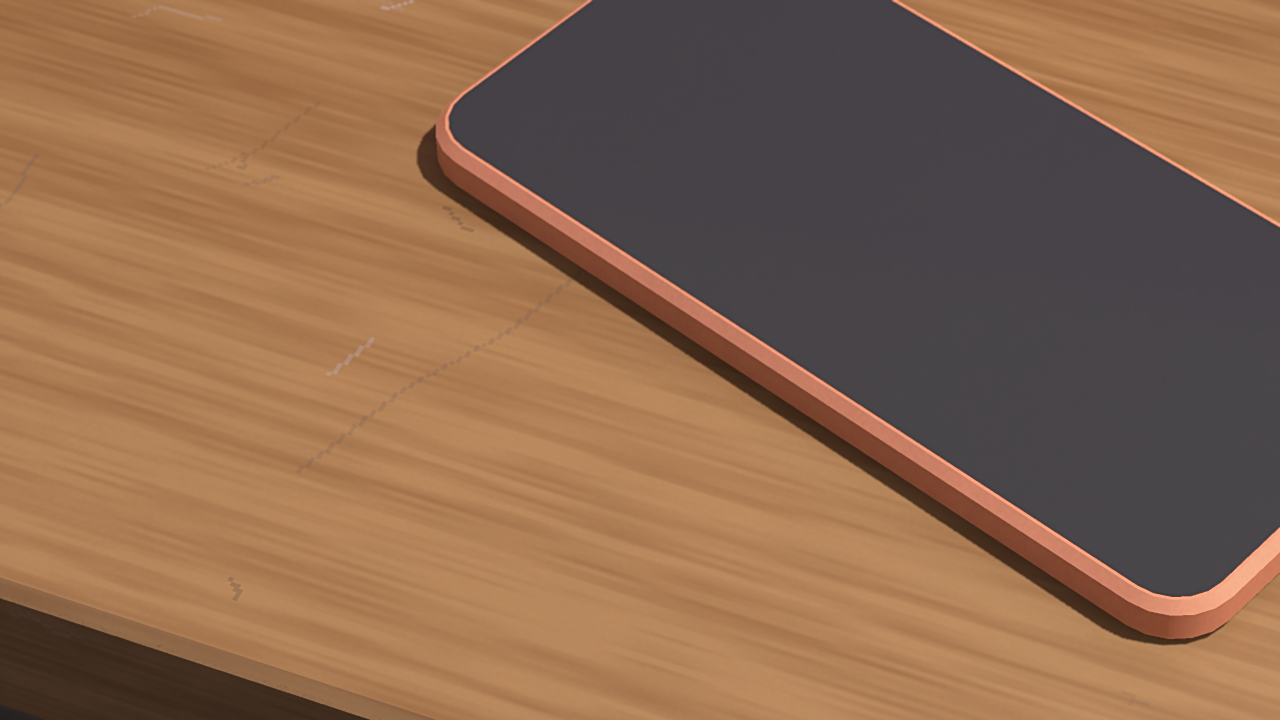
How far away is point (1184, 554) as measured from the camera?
0.556 m

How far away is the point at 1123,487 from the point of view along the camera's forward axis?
0.564m

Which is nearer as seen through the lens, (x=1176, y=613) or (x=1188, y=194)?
(x=1176, y=613)

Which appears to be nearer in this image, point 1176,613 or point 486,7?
point 1176,613

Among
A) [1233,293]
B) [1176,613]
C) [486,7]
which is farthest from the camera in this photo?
[486,7]

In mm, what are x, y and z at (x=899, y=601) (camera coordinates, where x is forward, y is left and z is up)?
(562, -36, -33)

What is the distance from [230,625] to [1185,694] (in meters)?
0.131

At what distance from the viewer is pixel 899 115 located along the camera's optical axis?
24.25 inches

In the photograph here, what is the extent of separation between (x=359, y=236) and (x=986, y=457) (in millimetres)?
106

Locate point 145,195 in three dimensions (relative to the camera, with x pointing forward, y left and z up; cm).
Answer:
(61.9, 7.5, 2.5)

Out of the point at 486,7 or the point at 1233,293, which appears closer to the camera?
the point at 1233,293

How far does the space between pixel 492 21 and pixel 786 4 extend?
47 millimetres

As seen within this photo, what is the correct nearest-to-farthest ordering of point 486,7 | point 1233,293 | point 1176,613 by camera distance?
point 1176,613
point 1233,293
point 486,7

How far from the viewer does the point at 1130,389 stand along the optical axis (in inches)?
22.71

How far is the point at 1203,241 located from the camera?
597 mm

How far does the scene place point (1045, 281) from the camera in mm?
592

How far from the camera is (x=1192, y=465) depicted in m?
0.567

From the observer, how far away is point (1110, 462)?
1.862 feet

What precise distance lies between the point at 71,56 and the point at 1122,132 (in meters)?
0.165

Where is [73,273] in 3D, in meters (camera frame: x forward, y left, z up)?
(0.608, 0.085, 0.013)

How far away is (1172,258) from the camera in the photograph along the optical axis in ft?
1.950

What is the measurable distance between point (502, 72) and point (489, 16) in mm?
24

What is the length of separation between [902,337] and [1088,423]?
0.031 metres
